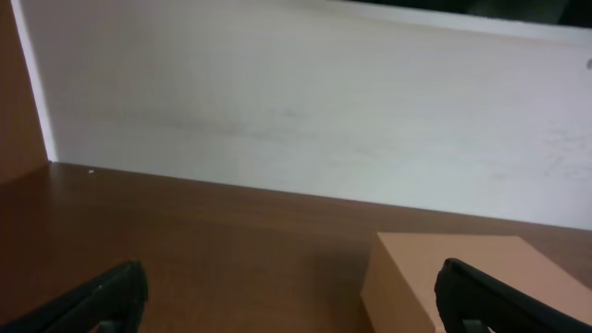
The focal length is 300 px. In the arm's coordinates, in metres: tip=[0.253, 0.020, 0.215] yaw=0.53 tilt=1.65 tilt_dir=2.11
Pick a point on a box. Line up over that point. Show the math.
Box: at (408, 254)
Where the gripper would land: below the image
Error right in the image: about 0.139 m
Error up in the image: about 0.194 m
Image right, in the arm's axes = (cos(yaw), sin(yaw)) = (cos(0.53), sin(0.53)) = (0.863, 0.506)
Image up, in the arm's axes = (-sin(yaw), cos(yaw)) = (-0.506, 0.863)
Move = error right * image right + error up * image up = 0.139 * (0.863, 0.506) + 0.194 * (-0.506, 0.863) = (0.022, 0.238) m
Target = tip + move = (0.253, 0.020) + (0.022, 0.238) = (0.275, 0.258) m
Length of the move = sqrt(0.022^2 + 0.238^2) = 0.239 m
Lined up to begin with (within 0.02 m)? 0.239 >= 0.02, so no
